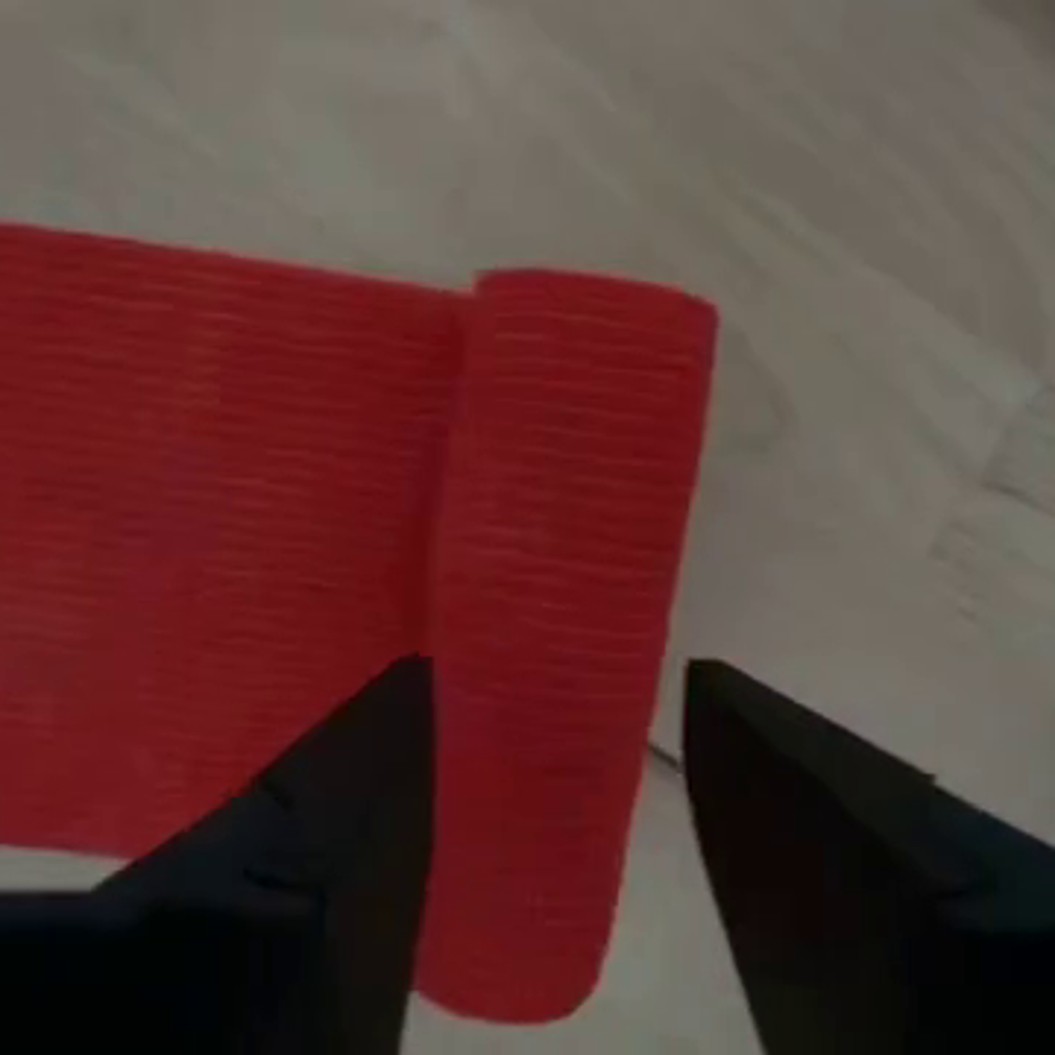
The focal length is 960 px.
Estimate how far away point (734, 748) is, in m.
0.088
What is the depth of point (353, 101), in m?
0.152
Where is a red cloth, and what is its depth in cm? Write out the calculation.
Pixel: (19, 499)
Opposite edges: (52, 846), (121, 241)
Span in pixels = √((121 − 52)² + (846 − 241)²) = 609 px
True span ≈ 10.1 cm
Distance from the camera = focal length × true span / span in pixels = 960 × 10.1 / 609 = 15.9 cm
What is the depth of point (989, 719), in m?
0.168
